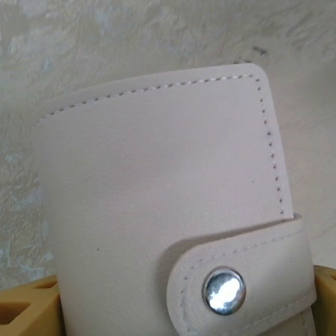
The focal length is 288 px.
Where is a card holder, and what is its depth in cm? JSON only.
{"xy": [164, 200], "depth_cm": 6.3}
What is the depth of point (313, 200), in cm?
19.1
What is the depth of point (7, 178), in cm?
16.4
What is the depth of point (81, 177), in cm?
6.4
